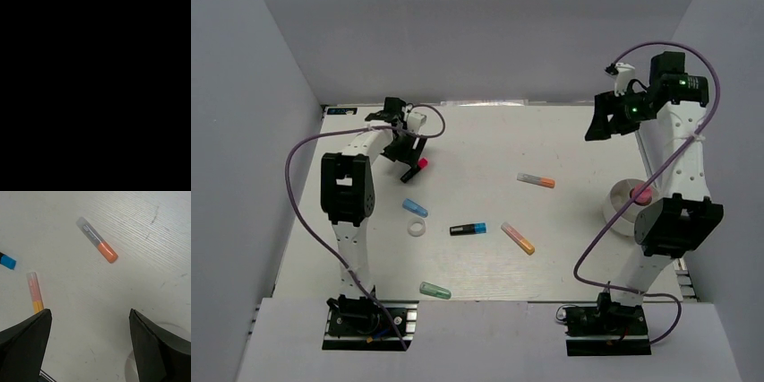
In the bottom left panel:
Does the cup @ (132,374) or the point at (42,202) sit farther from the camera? The point at (42,202)
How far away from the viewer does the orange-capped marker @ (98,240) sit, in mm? 391 mm
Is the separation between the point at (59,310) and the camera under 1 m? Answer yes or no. Yes
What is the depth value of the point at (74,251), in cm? 42.4 cm
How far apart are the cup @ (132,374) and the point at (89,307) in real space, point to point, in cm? 17.5 cm
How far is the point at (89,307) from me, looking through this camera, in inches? 17.0 in
